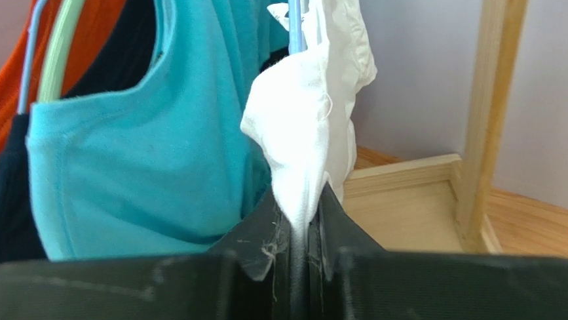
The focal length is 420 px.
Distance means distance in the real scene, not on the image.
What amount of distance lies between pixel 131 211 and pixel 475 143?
34.6 centimetres

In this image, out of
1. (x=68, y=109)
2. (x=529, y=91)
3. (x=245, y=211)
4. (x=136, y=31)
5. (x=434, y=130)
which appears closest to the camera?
(x=68, y=109)

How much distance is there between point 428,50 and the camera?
54.2cm

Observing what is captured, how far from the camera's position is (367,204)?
664 millimetres

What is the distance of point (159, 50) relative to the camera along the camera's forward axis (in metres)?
0.304

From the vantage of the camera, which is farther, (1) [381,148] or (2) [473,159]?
(1) [381,148]

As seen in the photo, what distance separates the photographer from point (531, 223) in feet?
1.923

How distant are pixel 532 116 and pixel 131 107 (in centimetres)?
48.0

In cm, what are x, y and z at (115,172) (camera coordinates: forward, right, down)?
(28.9, -11.2, 0.8)

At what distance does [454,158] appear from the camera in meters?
0.629

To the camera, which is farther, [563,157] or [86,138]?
[563,157]

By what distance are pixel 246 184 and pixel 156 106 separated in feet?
0.428

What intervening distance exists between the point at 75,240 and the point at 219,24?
0.642 feet

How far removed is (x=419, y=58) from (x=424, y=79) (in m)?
0.035

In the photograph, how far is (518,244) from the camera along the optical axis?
569 mm

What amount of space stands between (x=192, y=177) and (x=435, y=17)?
0.358m

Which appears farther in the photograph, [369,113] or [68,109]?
[369,113]

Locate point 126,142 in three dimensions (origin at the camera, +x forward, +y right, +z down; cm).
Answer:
(28.9, -10.5, -1.2)

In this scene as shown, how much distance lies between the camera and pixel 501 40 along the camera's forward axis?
0.329 meters

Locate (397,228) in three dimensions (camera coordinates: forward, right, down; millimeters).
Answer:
(624, 170, 101)

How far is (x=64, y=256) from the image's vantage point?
264 mm

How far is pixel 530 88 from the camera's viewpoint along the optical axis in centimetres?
49.5

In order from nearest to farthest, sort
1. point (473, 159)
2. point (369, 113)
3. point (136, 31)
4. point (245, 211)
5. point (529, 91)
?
point (136, 31), point (245, 211), point (473, 159), point (529, 91), point (369, 113)
